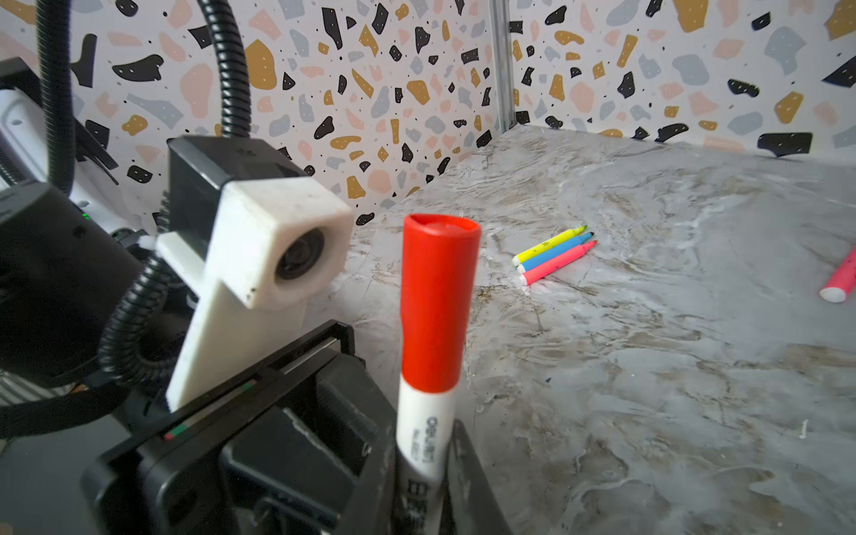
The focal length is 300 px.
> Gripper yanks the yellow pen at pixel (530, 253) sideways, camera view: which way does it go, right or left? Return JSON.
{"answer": "left"}
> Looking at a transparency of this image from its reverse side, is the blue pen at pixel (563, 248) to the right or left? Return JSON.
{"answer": "left"}
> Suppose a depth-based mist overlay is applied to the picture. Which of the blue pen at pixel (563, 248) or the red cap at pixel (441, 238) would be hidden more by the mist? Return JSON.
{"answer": "the blue pen"}
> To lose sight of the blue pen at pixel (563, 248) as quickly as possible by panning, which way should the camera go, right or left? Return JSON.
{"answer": "left"}
